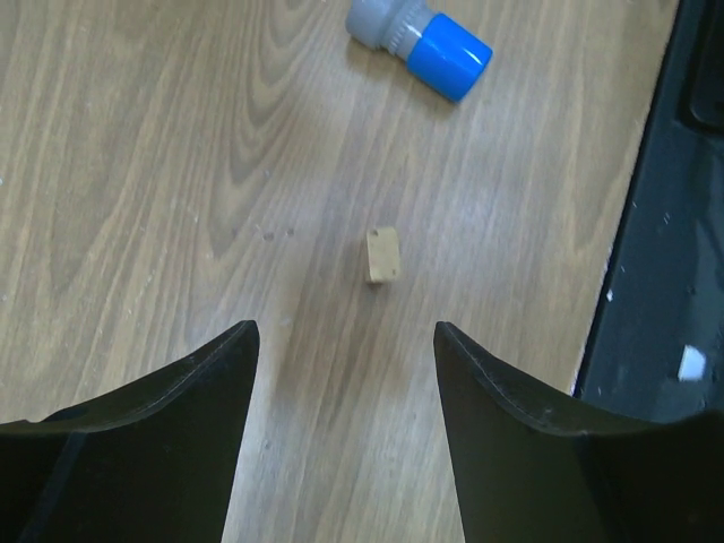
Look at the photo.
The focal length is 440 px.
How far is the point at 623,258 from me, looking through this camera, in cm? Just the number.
22.3

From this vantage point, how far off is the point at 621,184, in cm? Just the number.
22.4

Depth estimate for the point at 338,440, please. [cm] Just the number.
21.1

